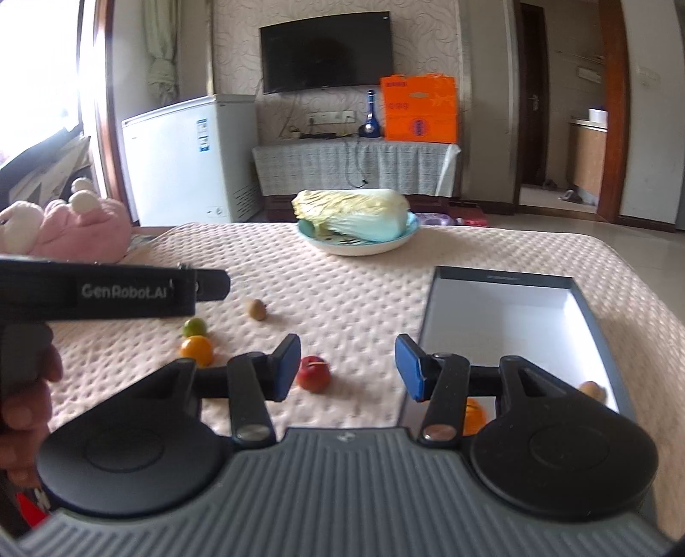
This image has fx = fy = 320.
Operator: I need to know if the pink plush toy at (x=86, y=226) is closer than 170 millimetres to the camera. Return a boolean.
Robot: false
Operator: What's the camera depth reading for the red apple at (x=314, y=372)? I need it in mm.
Robot: approximately 240 millimetres
Operator: What's the z-distance of the grey box at (x=505, y=278) from the camera? I need it in mm.
Robot: approximately 327 millimetres
